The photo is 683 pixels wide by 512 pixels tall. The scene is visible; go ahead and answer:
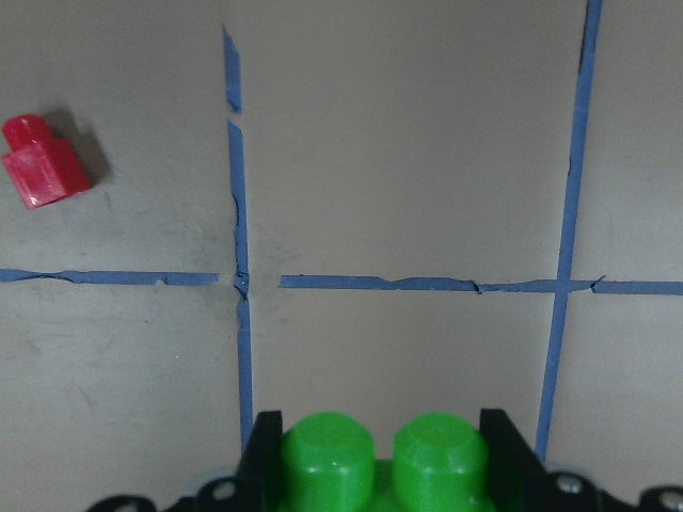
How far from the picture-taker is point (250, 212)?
13.96 inches

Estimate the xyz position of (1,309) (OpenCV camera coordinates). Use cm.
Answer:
(-25.8, 4.1, 37.3)

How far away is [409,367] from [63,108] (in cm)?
30.9

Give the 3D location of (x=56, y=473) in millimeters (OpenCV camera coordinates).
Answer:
(-239, 180, 410)

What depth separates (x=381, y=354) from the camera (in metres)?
0.383

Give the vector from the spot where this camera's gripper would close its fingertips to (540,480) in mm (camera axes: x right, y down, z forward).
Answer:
(32, -8, -50)

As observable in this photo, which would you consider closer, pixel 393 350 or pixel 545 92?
pixel 545 92

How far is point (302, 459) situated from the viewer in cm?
12.4

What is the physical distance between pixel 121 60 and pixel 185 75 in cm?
4.3

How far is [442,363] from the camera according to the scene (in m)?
0.385

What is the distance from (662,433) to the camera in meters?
0.402

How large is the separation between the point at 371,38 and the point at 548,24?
115 millimetres

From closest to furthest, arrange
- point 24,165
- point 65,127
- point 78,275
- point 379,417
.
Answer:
point 24,165, point 65,127, point 78,275, point 379,417

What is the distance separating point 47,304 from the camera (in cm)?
37.2

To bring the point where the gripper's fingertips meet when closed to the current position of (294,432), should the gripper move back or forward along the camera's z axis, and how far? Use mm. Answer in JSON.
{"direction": "back", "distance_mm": 27}

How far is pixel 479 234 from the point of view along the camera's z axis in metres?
0.359

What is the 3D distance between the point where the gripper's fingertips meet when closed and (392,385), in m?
0.235

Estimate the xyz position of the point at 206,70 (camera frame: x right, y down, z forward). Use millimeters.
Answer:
(-91, -123, 330)

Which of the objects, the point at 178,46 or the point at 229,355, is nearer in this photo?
the point at 178,46

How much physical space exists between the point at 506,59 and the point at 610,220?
13.7 centimetres

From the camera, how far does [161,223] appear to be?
35.6 cm

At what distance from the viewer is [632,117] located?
0.338 meters

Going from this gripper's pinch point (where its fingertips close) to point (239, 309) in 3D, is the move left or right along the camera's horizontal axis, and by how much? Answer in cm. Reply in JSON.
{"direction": "left", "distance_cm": 9.0}

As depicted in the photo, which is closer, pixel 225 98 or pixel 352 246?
pixel 225 98

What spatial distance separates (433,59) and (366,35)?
0.047 metres

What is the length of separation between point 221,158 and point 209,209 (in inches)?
1.48

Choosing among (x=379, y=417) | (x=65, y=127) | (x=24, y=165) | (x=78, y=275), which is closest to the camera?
(x=24, y=165)
